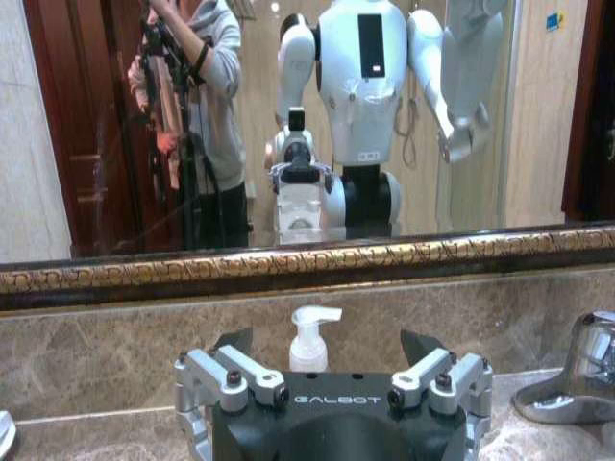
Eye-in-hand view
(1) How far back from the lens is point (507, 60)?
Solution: 1789 millimeters or so.
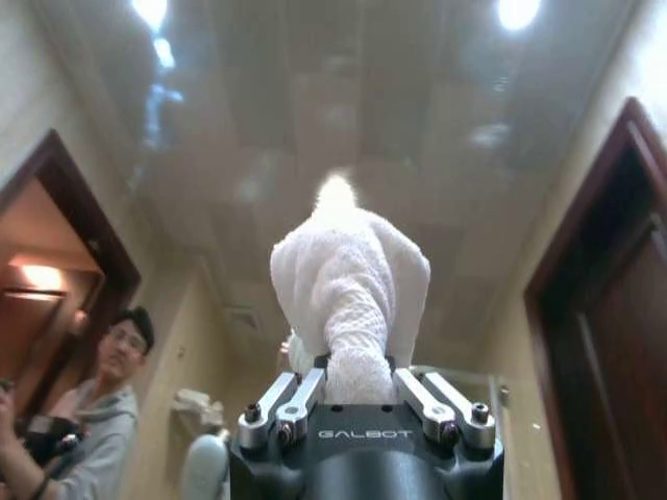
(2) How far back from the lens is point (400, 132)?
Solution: 1449 millimeters or so.
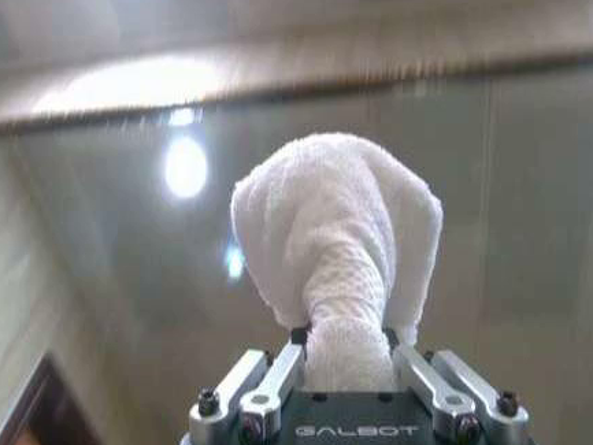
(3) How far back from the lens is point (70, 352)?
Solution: 1551 millimeters or so.
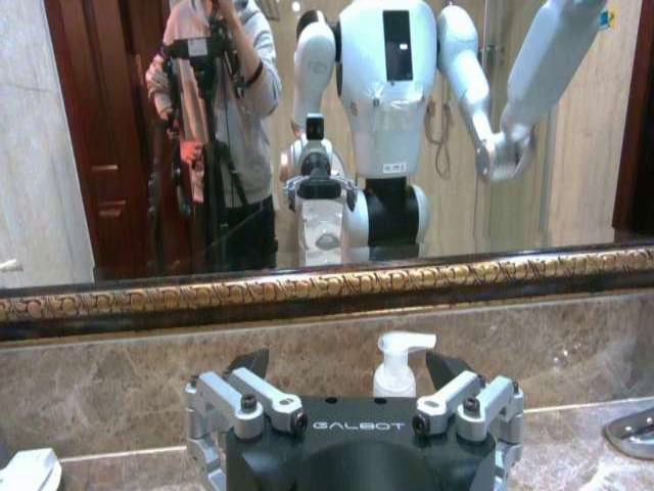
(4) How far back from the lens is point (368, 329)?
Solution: 290 millimeters or so.
